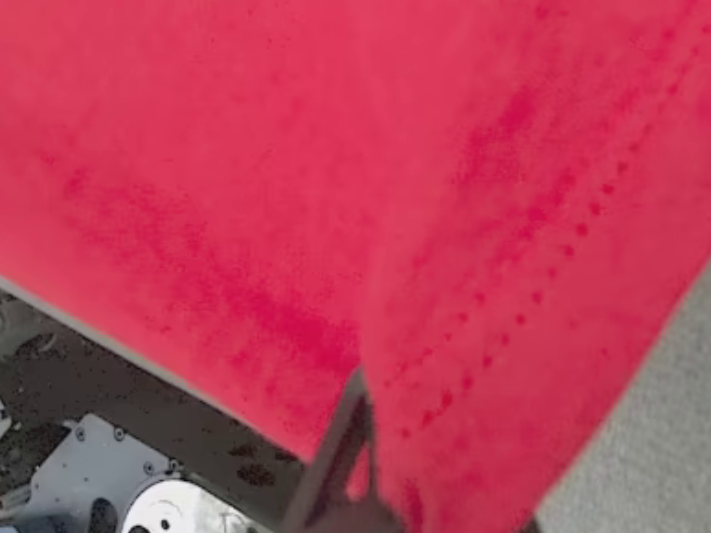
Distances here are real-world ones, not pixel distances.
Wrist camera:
Now find how far the spot at pixel (0, 397) is from the spot at pixel (140, 491). Answer: 10.2 cm
how far away is the spot at pixel (660, 465) from the camera in this shot Answer: 16.7 cm
In this image, is the spot at pixel (114, 495) over 80 cm away from the camera? Yes or no? Answer: no
